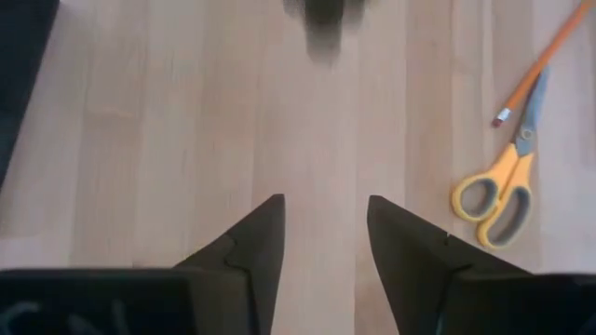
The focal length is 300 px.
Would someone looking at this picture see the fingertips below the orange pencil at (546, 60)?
Yes.
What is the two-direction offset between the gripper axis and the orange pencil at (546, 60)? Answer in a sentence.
In the gripper's frame, pointing the fingers straight at the orange pencil at (546, 60) calls for a shift of 9.6 inches to the right and 2.0 inches up.
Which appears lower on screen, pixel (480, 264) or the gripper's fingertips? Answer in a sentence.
Pixel (480, 264) is lower in the image.
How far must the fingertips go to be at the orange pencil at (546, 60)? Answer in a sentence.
The distance separating the orange pencil at (546, 60) from the fingertips is 13.4 inches.
